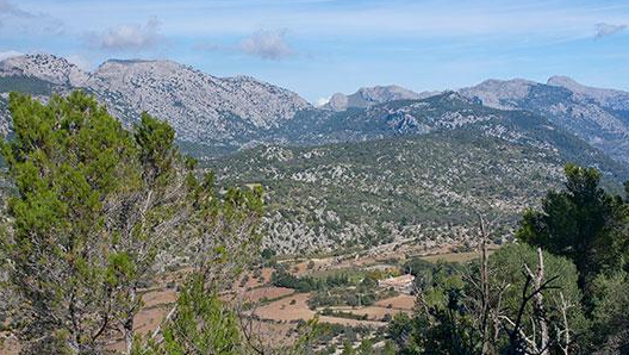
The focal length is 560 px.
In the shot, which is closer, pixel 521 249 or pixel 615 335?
pixel 615 335

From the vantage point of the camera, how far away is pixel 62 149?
1146cm

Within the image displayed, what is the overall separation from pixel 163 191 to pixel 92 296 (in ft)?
10.1

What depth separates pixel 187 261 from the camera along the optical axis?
40.5 ft

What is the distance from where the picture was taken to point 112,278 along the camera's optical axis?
33.3ft

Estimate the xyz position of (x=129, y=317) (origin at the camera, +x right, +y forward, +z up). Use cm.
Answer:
(-365, 1117, -276)

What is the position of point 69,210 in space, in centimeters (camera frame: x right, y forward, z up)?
(-453, 1058, -61)

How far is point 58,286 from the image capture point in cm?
1034

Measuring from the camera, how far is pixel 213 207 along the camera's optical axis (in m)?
13.2

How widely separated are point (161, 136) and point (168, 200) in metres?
1.46

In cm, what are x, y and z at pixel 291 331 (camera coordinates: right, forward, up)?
(-47, 1148, -315)

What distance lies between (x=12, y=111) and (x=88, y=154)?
1.71 m

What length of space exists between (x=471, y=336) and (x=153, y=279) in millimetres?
9585

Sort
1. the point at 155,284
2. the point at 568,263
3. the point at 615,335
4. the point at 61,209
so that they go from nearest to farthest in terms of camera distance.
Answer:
1. the point at 61,209
2. the point at 155,284
3. the point at 615,335
4. the point at 568,263

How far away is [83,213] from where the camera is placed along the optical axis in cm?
1064

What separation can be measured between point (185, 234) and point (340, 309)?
6496 centimetres

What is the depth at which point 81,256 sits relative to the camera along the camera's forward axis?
1059cm

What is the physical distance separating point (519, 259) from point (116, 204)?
18874 mm

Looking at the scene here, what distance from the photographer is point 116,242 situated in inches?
432

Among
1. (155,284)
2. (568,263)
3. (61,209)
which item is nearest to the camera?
(61,209)

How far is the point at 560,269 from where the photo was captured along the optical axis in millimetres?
23351

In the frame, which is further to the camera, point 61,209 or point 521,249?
point 521,249
